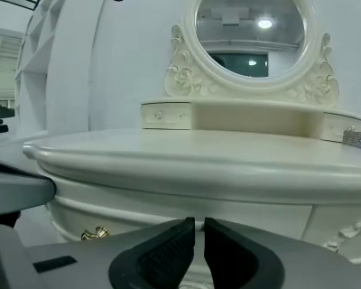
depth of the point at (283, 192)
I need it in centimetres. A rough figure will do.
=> 7 cm
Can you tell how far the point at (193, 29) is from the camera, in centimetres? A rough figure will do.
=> 43 cm
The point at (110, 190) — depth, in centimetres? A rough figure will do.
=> 12 cm
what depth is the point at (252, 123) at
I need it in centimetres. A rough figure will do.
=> 39 cm
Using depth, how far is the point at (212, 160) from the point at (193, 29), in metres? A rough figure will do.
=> 0.56 m
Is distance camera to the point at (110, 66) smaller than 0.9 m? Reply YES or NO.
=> YES
